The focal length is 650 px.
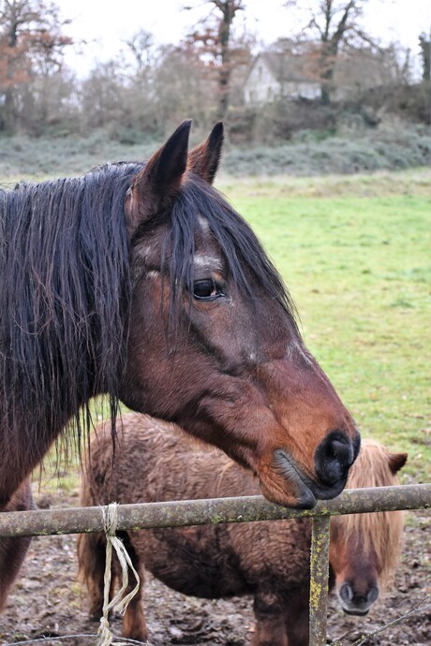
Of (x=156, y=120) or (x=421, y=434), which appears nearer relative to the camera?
(x=421, y=434)

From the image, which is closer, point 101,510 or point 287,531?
point 101,510

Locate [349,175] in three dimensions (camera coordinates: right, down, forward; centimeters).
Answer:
(501, -553, 2431)

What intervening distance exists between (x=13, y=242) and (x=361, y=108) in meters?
34.0

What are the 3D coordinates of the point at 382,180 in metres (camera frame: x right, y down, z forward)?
(5.98, -5.11, 23.17)

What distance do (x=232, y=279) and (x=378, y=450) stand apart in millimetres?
2114

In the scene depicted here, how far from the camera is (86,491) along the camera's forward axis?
428 centimetres

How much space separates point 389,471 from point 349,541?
46cm

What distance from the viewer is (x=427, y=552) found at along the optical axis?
16.0 feet

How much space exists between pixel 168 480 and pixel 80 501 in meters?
0.82

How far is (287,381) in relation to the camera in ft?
5.94

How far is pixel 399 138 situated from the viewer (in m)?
29.5

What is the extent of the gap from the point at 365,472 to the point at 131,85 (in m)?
27.9

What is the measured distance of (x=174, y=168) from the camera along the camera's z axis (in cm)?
186

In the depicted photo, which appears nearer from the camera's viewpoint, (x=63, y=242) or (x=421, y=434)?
(x=63, y=242)

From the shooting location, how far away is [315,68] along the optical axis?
108 feet

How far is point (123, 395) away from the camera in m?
1.99

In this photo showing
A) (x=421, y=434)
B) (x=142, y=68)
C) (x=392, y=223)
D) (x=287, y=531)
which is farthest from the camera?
(x=142, y=68)

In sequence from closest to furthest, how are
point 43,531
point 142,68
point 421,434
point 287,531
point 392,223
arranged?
point 43,531 → point 287,531 → point 421,434 → point 392,223 → point 142,68

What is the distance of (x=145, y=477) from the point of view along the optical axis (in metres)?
4.04

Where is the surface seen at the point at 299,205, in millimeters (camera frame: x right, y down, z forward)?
(2587, -3627, 20000)

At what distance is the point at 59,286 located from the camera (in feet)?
6.23

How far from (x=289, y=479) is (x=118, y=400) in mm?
583
